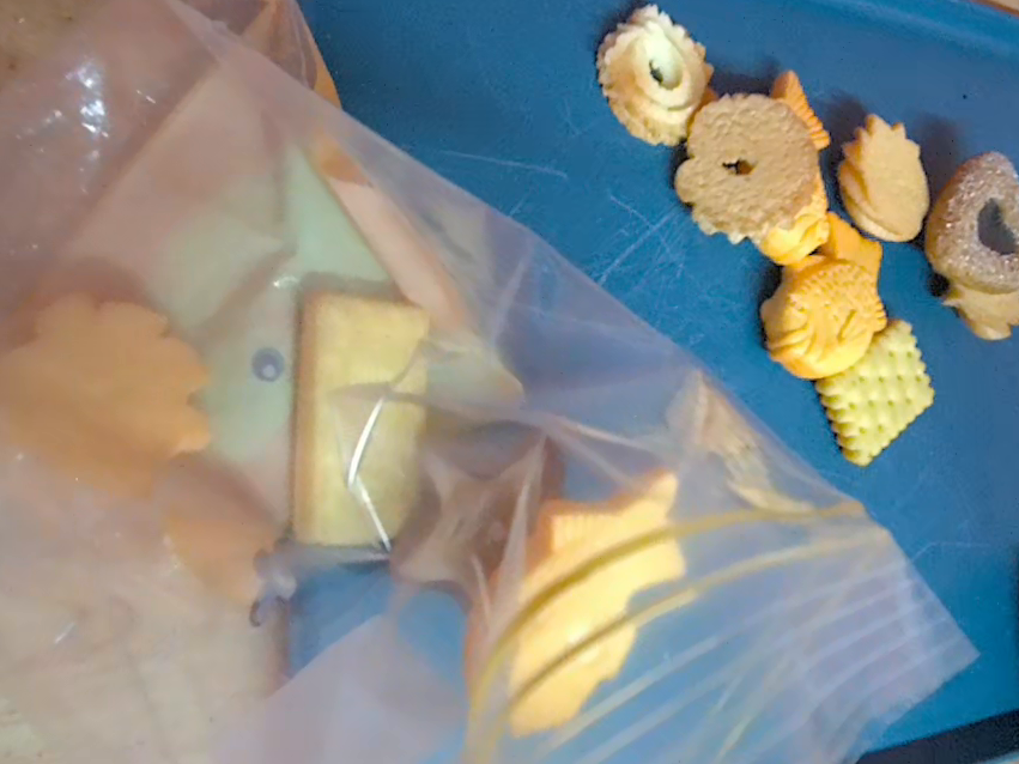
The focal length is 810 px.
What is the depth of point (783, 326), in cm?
25.6
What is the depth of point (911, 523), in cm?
29.1
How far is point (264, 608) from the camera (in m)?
0.18
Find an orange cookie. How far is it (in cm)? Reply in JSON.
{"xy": [748, 177], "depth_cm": 24.6}
